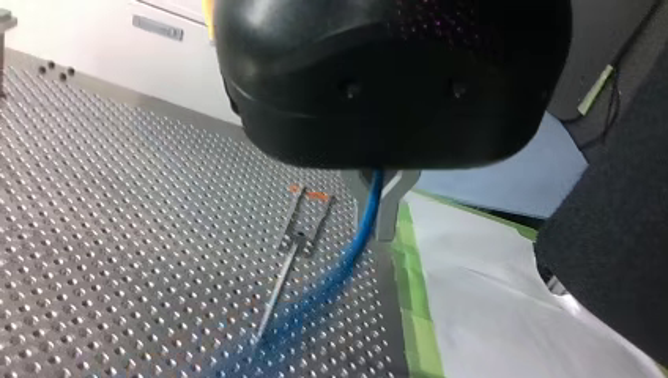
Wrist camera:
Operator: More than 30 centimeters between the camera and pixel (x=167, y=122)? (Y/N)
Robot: Y
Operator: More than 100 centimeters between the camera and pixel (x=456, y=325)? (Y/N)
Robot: N
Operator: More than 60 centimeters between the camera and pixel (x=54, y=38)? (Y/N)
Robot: Y
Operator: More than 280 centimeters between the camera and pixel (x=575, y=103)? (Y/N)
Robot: N
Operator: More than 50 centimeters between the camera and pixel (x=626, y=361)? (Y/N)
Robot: Y
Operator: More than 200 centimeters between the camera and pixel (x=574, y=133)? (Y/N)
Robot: N
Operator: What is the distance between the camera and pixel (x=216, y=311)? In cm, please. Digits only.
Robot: 45.2
